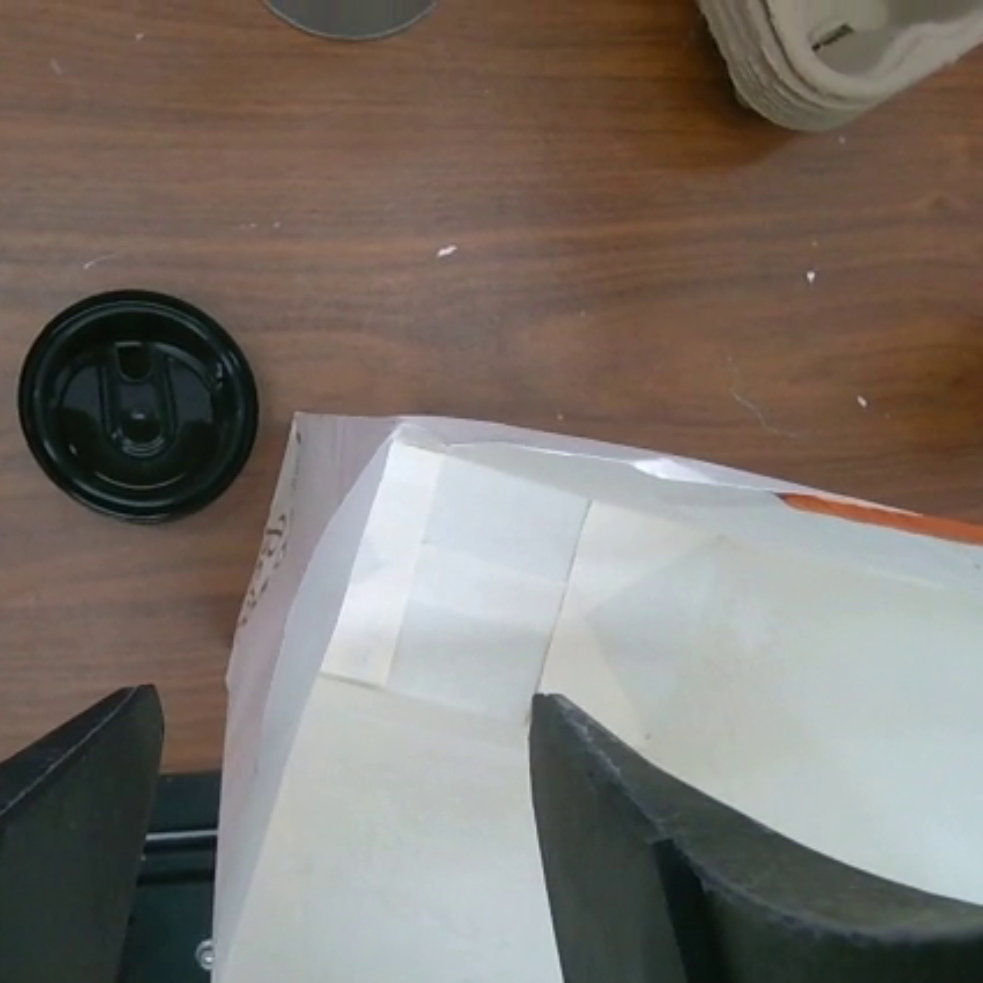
Q1. Teleop here, how wide is the black lid so I can set the jaws? Tell me briefly.
A1. About 8.8 cm.

Q2. Tell me the distance from the viewpoint to the black lid. Tell me briefly.
A2. 36.0 cm.

